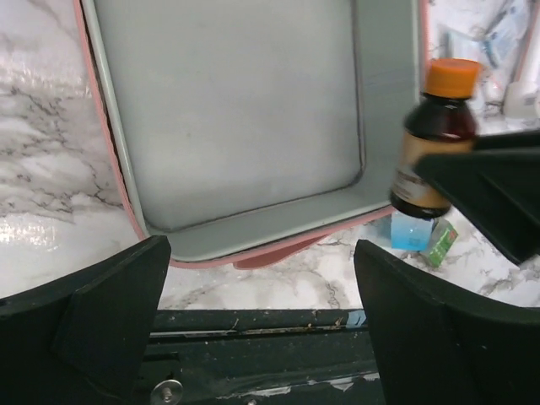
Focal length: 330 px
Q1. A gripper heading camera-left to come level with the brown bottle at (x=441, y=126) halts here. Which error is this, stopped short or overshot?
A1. overshot

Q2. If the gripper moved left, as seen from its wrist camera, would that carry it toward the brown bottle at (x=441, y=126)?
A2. no

